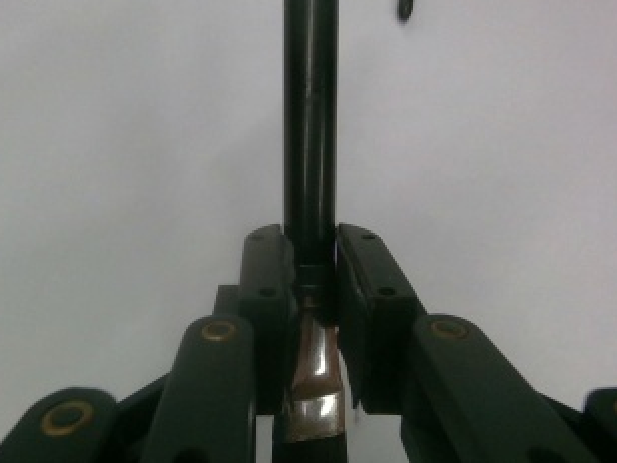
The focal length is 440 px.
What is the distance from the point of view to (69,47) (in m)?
0.144

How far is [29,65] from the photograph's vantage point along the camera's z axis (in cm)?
14.0

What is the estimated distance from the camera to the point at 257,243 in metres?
0.090

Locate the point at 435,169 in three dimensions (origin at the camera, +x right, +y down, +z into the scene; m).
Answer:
(0.049, -0.024, 0.173)

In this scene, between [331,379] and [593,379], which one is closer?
[331,379]

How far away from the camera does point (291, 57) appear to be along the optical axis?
78 millimetres

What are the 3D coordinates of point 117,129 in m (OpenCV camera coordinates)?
(-0.066, -0.035, 0.145)

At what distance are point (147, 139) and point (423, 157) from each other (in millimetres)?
103

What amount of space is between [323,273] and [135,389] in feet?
0.279

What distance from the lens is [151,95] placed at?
149mm

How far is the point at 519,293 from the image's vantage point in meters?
0.175

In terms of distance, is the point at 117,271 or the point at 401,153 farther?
the point at 401,153

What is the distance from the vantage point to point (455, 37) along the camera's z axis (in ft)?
0.603

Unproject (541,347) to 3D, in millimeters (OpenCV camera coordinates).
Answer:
(89, 45, 174)

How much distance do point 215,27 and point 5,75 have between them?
0.245ft

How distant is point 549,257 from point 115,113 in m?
0.174

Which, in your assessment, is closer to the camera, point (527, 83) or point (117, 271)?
point (117, 271)

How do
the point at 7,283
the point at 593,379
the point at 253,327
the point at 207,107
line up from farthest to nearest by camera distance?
the point at 593,379 > the point at 207,107 > the point at 7,283 > the point at 253,327

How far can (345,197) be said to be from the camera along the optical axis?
0.162m

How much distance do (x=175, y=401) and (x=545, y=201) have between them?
175 millimetres

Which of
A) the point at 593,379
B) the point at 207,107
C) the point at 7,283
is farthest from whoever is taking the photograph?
the point at 593,379

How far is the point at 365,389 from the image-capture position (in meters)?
0.079

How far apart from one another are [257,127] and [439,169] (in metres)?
0.072
